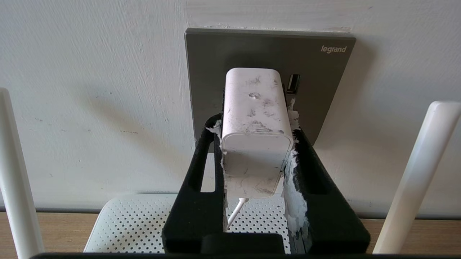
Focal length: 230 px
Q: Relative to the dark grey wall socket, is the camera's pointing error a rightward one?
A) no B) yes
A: A)
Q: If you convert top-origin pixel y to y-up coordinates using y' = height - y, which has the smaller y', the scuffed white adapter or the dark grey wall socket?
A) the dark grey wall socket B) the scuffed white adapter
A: B)
